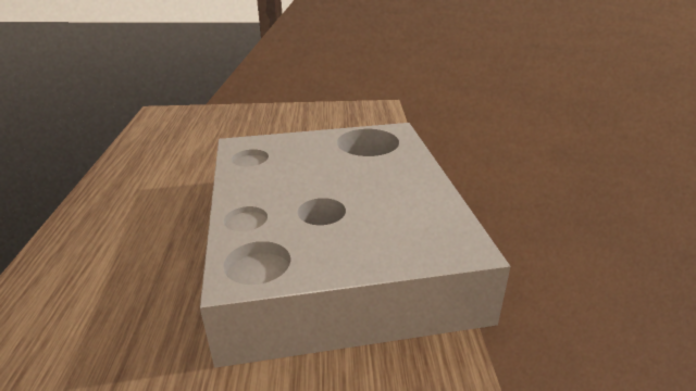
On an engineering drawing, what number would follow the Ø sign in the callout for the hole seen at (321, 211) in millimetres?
30 millimeters.
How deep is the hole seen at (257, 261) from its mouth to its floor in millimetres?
9 millimeters.
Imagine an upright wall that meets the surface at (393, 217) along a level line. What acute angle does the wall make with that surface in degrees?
90 degrees.
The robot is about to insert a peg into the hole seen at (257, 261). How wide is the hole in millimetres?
36 millimeters.
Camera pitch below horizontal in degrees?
32 degrees.
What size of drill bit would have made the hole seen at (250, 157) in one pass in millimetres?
27 millimeters.
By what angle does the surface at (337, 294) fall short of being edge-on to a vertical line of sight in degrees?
1 degree.
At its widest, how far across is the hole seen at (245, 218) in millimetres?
26 millimeters.
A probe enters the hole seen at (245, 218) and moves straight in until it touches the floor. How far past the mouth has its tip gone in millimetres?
4 millimeters.
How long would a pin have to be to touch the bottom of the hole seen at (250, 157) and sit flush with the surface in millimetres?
5 millimeters.
